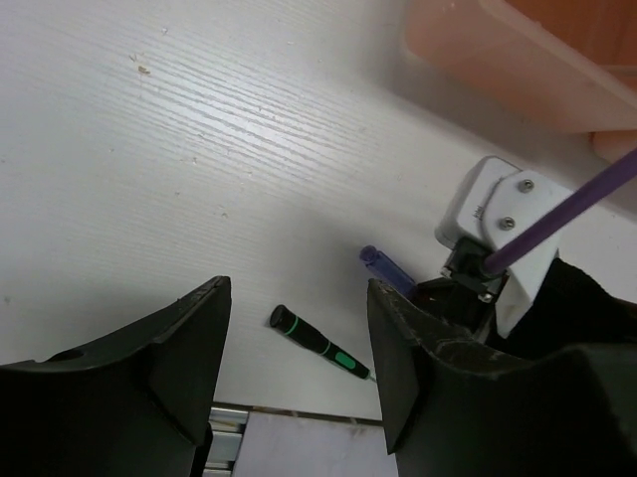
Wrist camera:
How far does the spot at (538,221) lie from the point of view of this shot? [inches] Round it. Estimated at 6 inches.
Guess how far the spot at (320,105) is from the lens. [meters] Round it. Estimated at 0.29 meters.
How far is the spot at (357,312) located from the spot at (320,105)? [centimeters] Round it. Just about 16 centimeters.
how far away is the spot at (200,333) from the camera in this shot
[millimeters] 110 millimeters, roughly.
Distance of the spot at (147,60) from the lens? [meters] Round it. The camera is 0.25 meters from the spot at (147,60).
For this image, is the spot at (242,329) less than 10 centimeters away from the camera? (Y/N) N.
